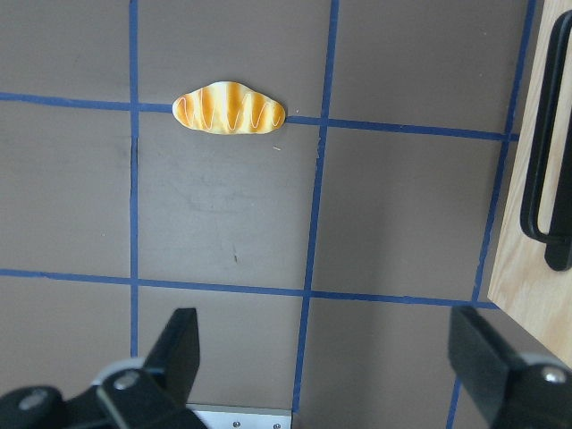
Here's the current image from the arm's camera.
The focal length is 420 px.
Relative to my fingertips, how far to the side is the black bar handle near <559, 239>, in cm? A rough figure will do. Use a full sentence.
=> The TCP must translate sideways to align with the black bar handle near <559, 239>, by 18 cm right.
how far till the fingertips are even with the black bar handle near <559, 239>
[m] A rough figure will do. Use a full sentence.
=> The along-axis distance from the fingertips to the black bar handle near <559, 239> works out to 0.16 m.
